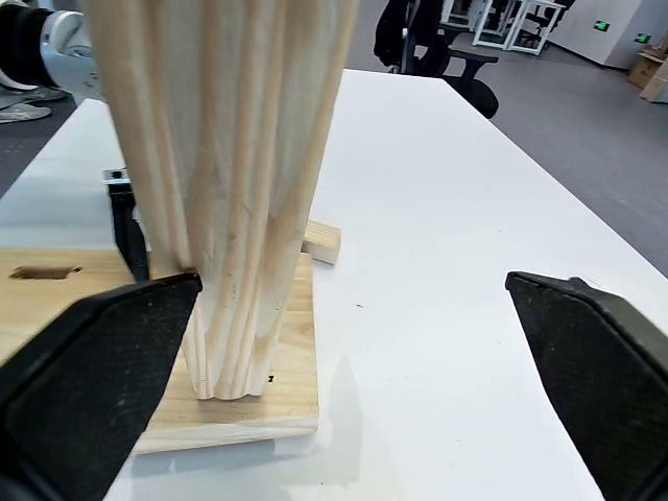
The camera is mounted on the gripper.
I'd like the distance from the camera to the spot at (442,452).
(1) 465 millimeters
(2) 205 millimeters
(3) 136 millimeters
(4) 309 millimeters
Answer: 2
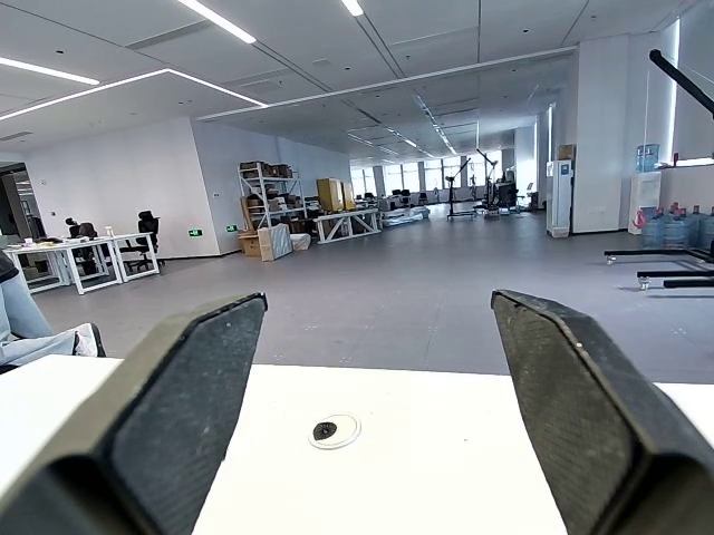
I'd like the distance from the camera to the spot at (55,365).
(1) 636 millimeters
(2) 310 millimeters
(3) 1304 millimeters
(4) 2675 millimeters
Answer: 1
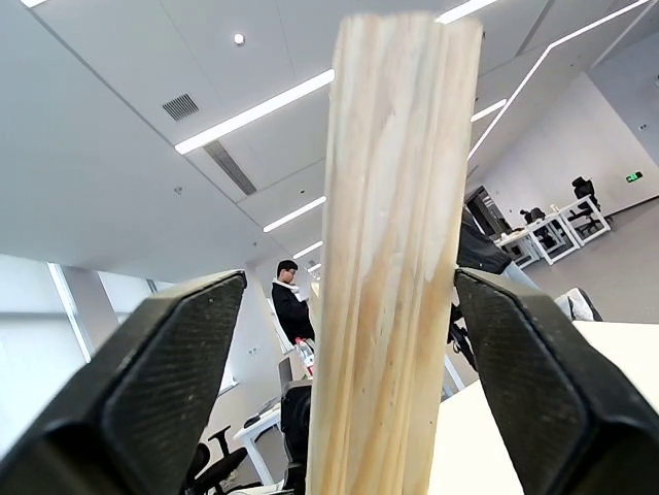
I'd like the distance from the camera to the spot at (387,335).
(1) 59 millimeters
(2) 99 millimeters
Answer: 2
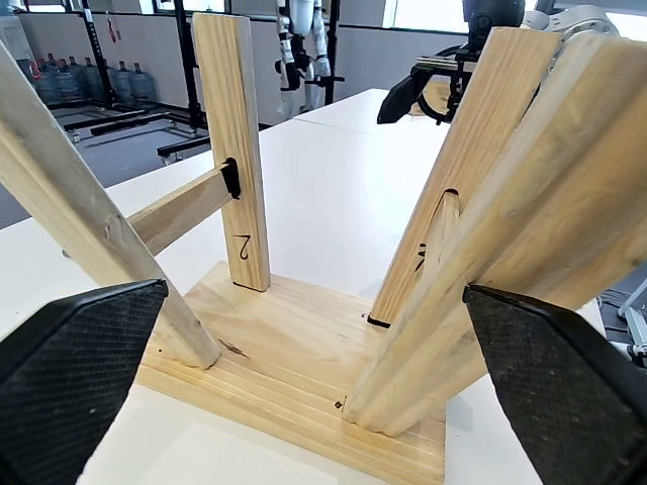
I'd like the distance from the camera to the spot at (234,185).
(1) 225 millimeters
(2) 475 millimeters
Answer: 1
